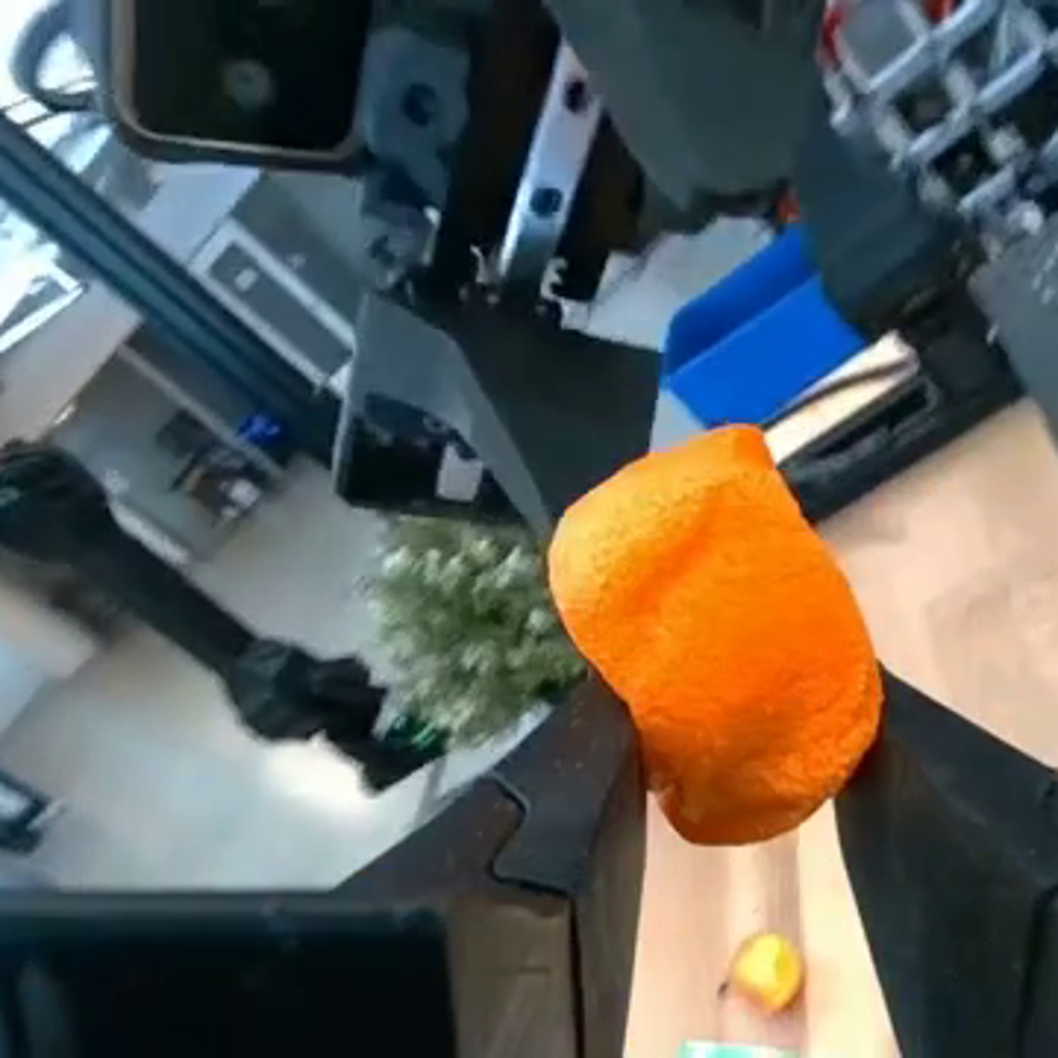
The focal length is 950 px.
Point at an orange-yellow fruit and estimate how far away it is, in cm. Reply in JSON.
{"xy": [697, 577], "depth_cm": 8.7}
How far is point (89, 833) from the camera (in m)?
5.068
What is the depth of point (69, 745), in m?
5.026
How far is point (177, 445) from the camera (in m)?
4.984
